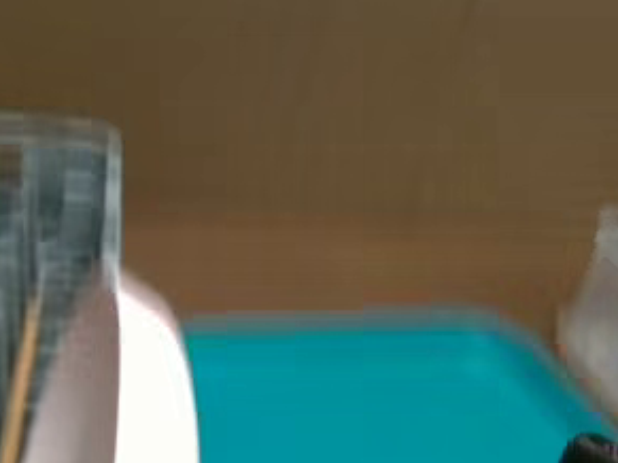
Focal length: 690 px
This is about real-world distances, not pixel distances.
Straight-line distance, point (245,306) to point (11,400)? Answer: Around 22.1 cm.
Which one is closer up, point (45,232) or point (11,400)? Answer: Point (11,400).
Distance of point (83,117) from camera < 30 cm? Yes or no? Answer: No.
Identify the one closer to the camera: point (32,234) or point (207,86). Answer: Point (32,234).
